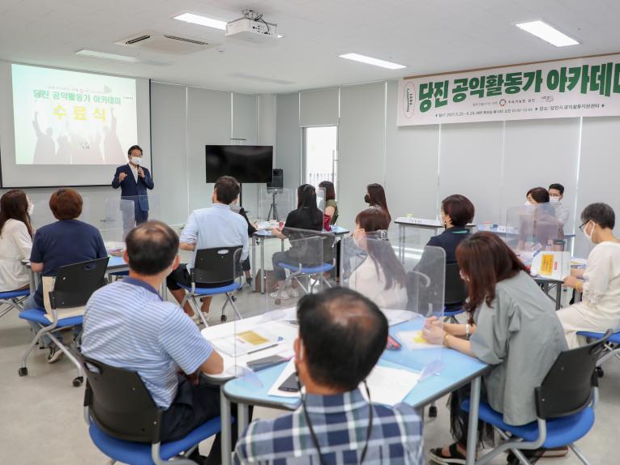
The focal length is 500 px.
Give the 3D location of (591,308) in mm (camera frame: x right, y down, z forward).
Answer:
(1712, 461, 3027)

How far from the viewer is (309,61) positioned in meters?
6.90

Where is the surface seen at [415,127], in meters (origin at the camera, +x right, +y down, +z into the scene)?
(1.74, -1.73, 8.27)

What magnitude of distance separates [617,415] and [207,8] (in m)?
4.54

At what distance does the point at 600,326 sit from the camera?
298 centimetres

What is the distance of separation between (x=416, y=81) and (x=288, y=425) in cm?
772

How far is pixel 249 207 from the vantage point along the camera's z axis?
10635 millimetres

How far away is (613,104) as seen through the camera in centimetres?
617

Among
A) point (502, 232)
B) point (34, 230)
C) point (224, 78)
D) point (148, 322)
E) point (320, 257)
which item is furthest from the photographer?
point (224, 78)

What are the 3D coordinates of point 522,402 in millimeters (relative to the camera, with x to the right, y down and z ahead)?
(825, 659, 1937)

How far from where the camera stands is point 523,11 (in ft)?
14.8

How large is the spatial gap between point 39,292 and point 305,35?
370 centimetres

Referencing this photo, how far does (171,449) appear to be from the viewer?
1.87m

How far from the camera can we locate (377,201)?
5.97 meters

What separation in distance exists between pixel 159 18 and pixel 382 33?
2.29 meters

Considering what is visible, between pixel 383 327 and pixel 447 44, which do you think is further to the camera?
pixel 447 44

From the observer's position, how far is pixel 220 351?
6.89 ft

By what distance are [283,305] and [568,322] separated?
1.89m

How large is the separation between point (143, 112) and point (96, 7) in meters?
4.06

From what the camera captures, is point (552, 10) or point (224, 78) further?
point (224, 78)

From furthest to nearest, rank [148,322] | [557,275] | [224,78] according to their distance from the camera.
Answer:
[224,78] → [557,275] → [148,322]

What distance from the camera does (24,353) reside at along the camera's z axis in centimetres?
387

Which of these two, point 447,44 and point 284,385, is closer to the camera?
point 284,385
